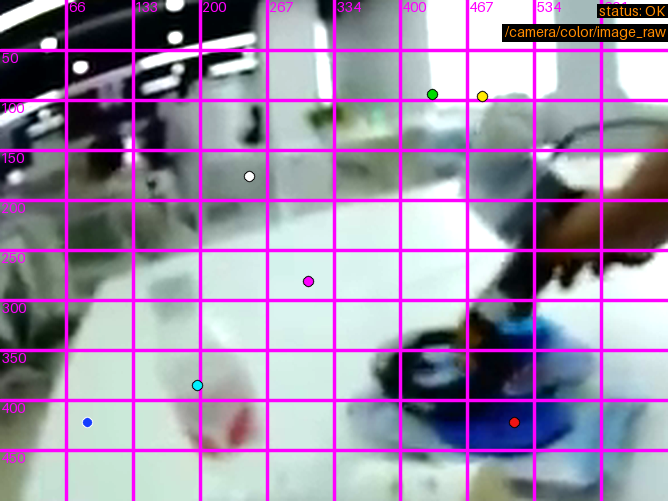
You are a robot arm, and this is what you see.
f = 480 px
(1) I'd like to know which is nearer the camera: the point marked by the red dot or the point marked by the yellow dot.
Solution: the point marked by the red dot
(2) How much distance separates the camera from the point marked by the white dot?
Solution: approx. 2.45m
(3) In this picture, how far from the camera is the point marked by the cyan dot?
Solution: approx. 0.27m
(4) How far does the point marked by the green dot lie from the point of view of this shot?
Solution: approx. 4.83m
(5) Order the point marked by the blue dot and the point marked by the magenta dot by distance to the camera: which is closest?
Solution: the point marked by the blue dot
